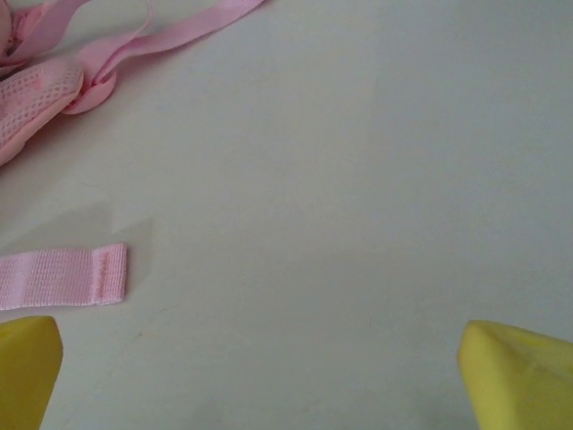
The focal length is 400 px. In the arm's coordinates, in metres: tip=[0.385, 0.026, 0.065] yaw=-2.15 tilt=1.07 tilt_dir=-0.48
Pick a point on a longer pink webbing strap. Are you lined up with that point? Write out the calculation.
Longer pink webbing strap: at (196, 20)
Spot straight below the gripper: (286, 379)
Gap right in the picture ≈ -0.050 m
Gap up in the picture ≈ 0.213 m
Picture right, in the arm's axes = (cos(yaw), sin(yaw)) = (cos(-2.15), sin(-2.15)) = (-0.547, -0.837)
Picture up, in the arm's axes = (-sin(yaw), cos(yaw)) = (0.837, -0.547)
Move = gap right × picture right + gap up × picture up = -0.050 × (-0.547, -0.837) + 0.213 × (0.837, -0.547) = (0.206, -0.075) m
Target = tip + move = (0.385, 0.026) + (0.206, -0.075) = (0.591, -0.049) m
Length of the move = √(0.206² + (-0.075)²) = 0.219 m
Lined up (within 0.02 m)? 0.219 ≥ 0.02, so no
